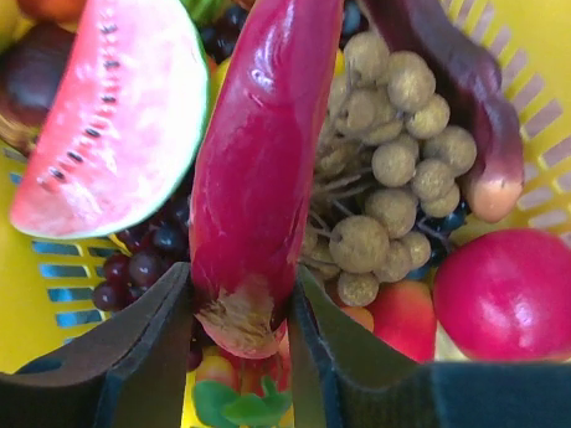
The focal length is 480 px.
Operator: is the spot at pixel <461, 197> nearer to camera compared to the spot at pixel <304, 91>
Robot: No
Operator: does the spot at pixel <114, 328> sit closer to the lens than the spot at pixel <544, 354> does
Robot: Yes
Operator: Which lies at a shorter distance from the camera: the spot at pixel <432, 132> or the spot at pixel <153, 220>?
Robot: The spot at pixel <432, 132>
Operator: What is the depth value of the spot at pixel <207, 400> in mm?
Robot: 261 mm
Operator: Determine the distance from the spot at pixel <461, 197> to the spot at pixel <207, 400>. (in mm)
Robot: 185 mm
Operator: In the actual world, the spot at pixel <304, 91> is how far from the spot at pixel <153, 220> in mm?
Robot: 220 mm
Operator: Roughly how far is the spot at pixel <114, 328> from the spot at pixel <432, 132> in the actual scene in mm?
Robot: 193 mm
